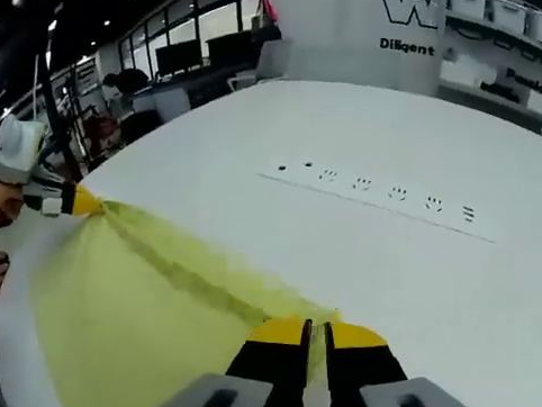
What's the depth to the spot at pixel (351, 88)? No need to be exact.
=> 66cm
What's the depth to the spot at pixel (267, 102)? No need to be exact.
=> 59cm
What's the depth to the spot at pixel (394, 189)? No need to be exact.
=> 24cm
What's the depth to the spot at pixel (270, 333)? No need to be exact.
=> 9cm
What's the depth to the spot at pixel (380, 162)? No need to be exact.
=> 28cm
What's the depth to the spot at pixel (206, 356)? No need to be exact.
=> 13cm
